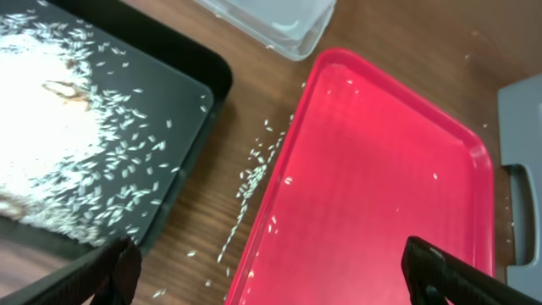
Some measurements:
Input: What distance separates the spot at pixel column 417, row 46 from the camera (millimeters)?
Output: 435 millimeters
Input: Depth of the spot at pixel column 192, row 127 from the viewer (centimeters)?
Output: 25.4 centimeters
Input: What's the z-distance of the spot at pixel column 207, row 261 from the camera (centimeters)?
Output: 22.8 centimeters
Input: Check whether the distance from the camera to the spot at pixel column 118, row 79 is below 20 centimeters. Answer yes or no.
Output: no
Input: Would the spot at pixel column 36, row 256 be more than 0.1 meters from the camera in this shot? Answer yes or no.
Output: yes
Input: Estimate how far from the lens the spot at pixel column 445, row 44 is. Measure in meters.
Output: 0.466 meters
